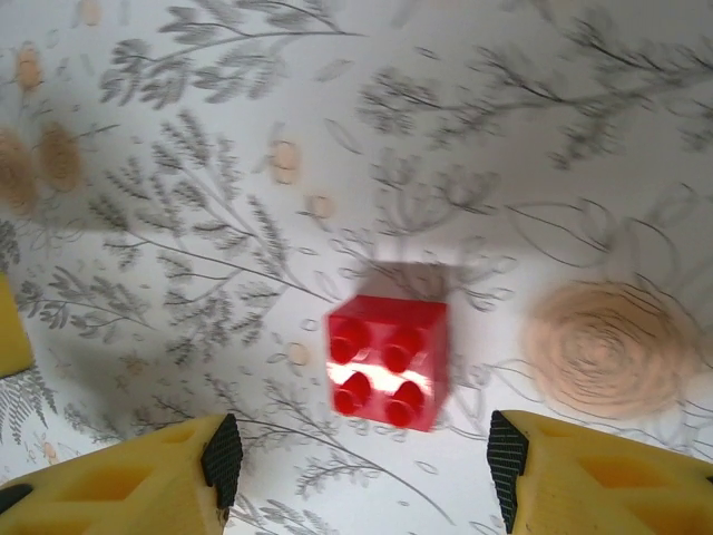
I want to know how far the small red lego brick is from the camera. Measure in cm. Roughly is fine. 12 cm
